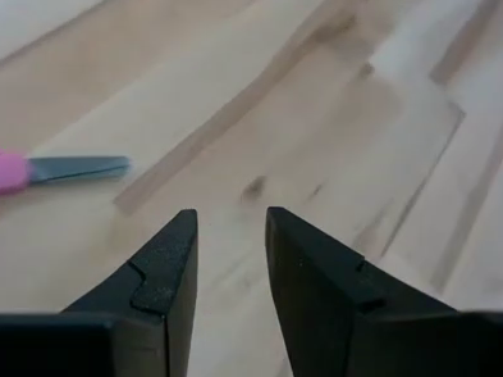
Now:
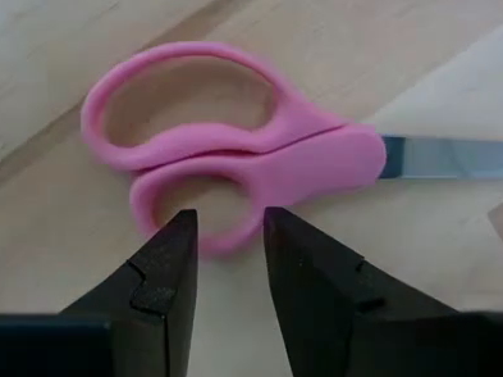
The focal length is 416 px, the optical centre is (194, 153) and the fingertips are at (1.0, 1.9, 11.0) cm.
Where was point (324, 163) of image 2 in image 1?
out of view
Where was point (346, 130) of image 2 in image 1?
[2, 155]
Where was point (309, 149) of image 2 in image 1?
out of view
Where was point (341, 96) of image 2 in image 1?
[5, 142]
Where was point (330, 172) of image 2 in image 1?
out of view
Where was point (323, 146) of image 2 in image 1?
out of view
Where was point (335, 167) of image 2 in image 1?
out of view
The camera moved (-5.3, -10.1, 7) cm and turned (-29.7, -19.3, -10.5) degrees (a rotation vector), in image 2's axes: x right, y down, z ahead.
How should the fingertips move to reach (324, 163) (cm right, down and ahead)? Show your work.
Match in image 1: out of view, so can't triangulate
Depth by eye: about 10.8 cm
Right of the camera = (x - centre x) * depth / focal length = (324 - 194) * 10.8 / 416 = 3.4 cm
Down from the camera = (y - centre y) * depth / focal length = (163 - 153) * 10.8 / 416 = 0.3 cm
From the fingertips = (right, down, depth) - fingertips = (3.4, 0.3, 10.8) - (1.0, 1.9, 11.0) = (2.4, -1.6, -0.2) cm
Would closing now pinch that exact spot? maybe
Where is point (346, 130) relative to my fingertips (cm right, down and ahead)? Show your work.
Match in image 1: (2, 155)
Lens distortion: small
With the camera's turn undone = (2, 155) rotated by (29.7, 19.3, 10.5) degrees = (163, -97)
Parallax in y = -97 - 130 = -227 px
Pixels from centre = -97 - 153 = -250 px
Depth = (focal length * move down - pixels from centre * move ahead) / parallax = (416 * (-10.1) - (-250) * 7) / (-227) = (-4201.6 - (-1750)) / (-227) = -2451.6 / (-227) = 10.8 cm
Right of the camera = (x - centre x) * depth / focal length = (346 - 194) * 10.8 / 416 = 3.9 cm
Down from the camera = (y - centre y) * depth / focal length = (130 - 153) * 10.8 / 416 = -0.6 cm
From the fingertips = (right, down, depth) - fingertips = (3.9, -0.6, 10.8) - (1.0, 1.9, 11.0) = (2.9, -2.5, -0.2) cm
Would closing now pinch that exact spot? no
